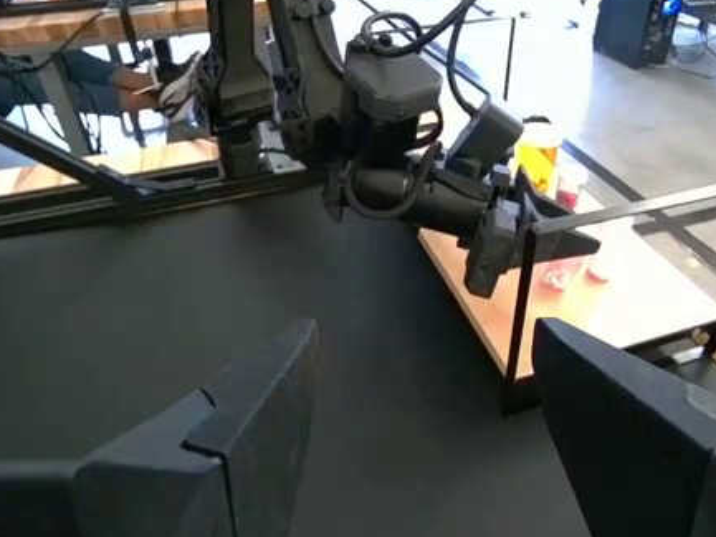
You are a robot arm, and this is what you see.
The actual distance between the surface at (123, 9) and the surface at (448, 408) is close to 145.3 centimeters.
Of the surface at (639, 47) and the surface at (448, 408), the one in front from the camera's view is the surface at (448, 408).
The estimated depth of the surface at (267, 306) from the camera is 52.7 centimeters.
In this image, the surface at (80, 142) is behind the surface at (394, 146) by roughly 123.5 centimeters.
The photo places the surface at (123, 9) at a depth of 142.8 centimeters.
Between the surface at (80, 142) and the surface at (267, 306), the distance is 137.6 centimeters.
